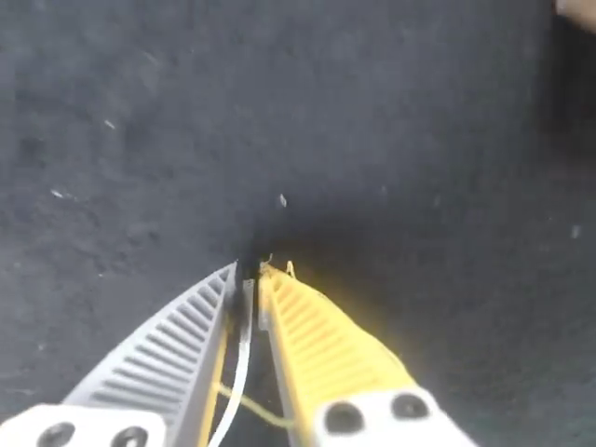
Question: Range to the point at (515,318)?
Answer: 15.2 cm

Question: How far from the camera would you say the point at (104,404) is?
Answer: 8.0 cm

Question: Am I right that the point at (260,69) is closer to the camera than the point at (337,250), or not? True or false?
Answer: True

Question: what depth is the point at (142,261) at
Answer: 13.8 cm

